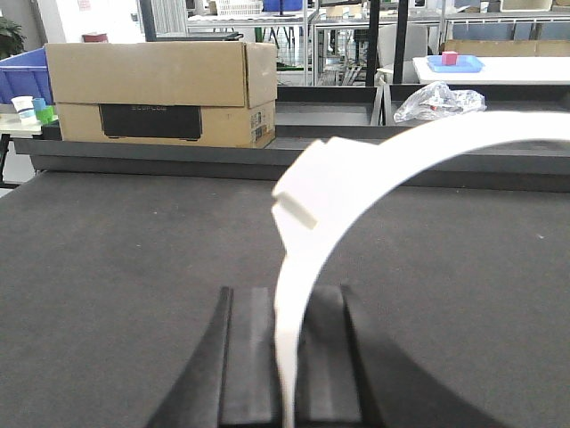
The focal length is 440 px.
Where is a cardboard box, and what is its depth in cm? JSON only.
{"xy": [169, 93], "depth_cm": 94.9}
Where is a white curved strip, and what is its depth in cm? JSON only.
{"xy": [341, 176], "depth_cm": 10.2}
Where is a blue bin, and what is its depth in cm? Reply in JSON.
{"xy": [24, 76], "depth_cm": 158.3}
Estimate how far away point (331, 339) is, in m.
0.092
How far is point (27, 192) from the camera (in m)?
0.993
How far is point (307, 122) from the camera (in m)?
1.543
